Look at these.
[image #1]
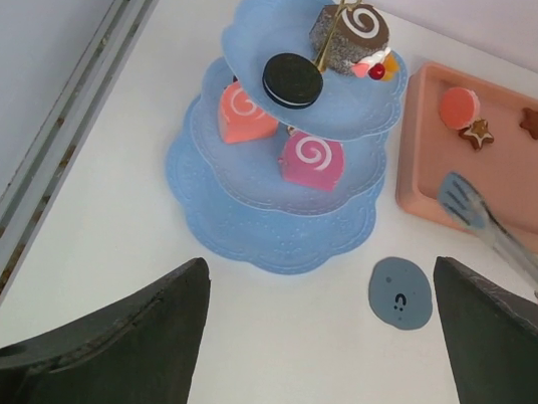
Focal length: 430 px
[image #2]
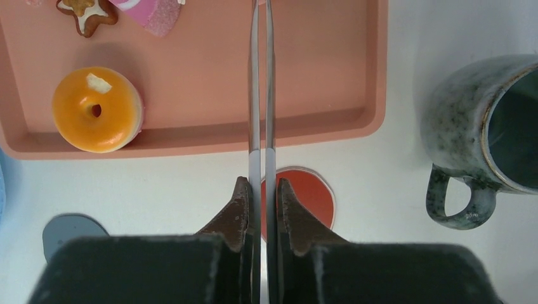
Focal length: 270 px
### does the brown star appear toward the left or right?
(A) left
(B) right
A

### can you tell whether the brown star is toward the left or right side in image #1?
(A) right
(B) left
A

